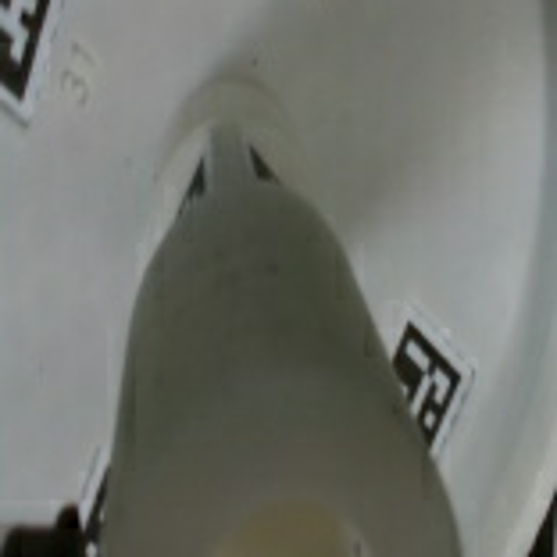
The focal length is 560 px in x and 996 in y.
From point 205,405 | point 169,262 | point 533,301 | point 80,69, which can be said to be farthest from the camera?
point 533,301

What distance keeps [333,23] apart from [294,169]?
2.3cm

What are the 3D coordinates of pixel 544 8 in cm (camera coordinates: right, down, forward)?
(7.0, -4.0, 14.8)

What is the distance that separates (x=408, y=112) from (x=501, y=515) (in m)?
0.077

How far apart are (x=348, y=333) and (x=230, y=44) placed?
87 mm

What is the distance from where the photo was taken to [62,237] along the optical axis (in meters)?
0.146

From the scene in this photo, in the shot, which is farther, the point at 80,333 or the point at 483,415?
the point at 483,415

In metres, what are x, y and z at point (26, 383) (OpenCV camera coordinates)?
(-0.067, 0.016, 0.153)

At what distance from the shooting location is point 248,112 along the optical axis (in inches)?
5.62

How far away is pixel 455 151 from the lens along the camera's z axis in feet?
0.508

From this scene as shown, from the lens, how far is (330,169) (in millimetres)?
152

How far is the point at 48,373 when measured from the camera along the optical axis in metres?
0.153

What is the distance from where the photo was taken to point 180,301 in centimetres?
7.4

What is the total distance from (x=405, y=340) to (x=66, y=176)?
9.6 centimetres

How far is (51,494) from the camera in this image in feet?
0.524

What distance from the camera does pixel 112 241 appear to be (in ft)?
0.486

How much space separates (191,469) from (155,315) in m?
0.023

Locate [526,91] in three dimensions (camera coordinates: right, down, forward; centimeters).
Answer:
(6.8, -2.9, 15.3)

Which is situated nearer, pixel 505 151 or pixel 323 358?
pixel 323 358

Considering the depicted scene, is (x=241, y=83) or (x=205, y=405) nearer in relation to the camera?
(x=205, y=405)

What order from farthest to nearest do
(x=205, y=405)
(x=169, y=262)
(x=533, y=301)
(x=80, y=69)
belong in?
(x=533, y=301) > (x=80, y=69) > (x=169, y=262) > (x=205, y=405)

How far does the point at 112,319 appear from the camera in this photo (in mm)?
152

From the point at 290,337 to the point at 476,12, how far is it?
10.9 centimetres
